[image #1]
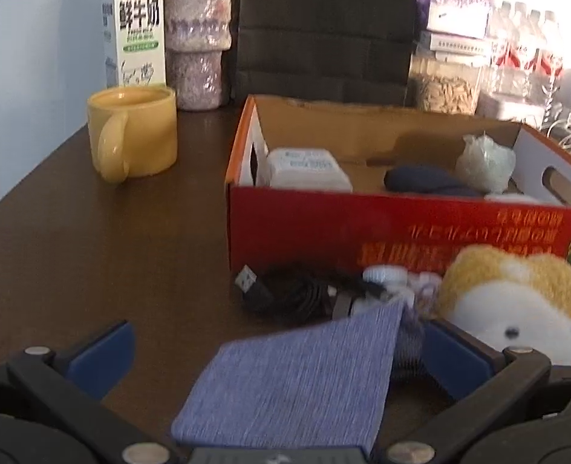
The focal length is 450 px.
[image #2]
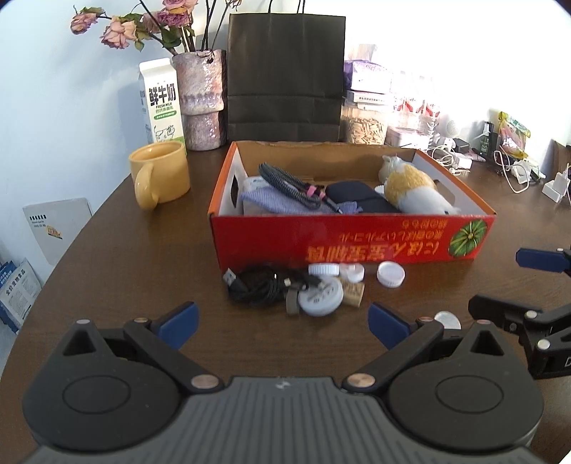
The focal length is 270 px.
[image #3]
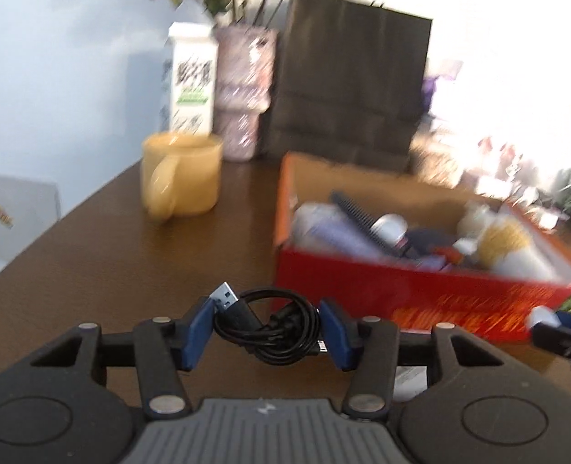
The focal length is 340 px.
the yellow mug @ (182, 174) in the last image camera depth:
13.8 in.
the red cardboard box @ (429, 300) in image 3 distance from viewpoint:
8.8 in.
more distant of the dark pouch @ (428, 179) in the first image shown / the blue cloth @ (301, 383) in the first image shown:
The dark pouch.
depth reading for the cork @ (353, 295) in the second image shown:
9.2 in.
